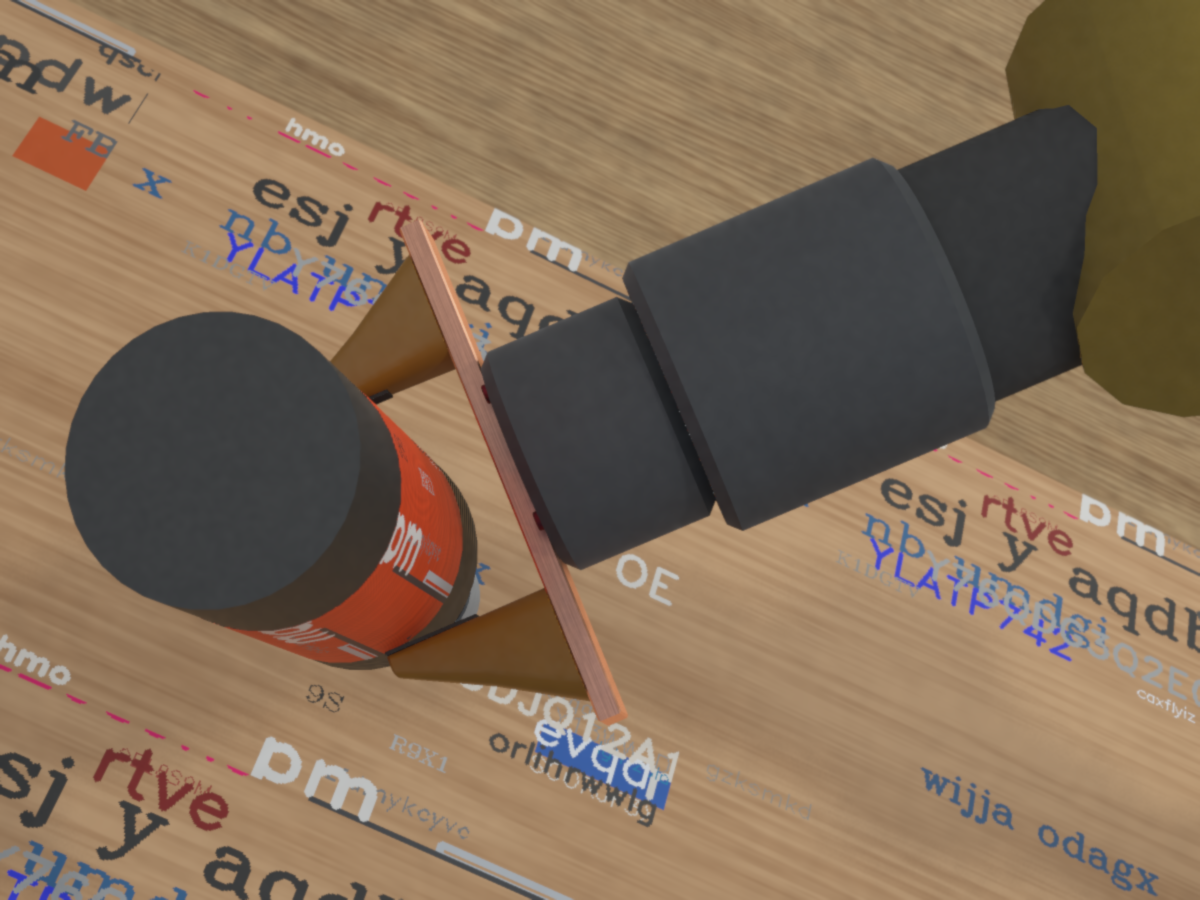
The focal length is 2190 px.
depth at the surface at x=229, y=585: 42.7 centimeters.
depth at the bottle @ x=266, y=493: 43.0 centimeters.
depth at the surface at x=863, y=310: 50.5 centimeters.
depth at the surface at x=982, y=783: 92.4 centimeters.
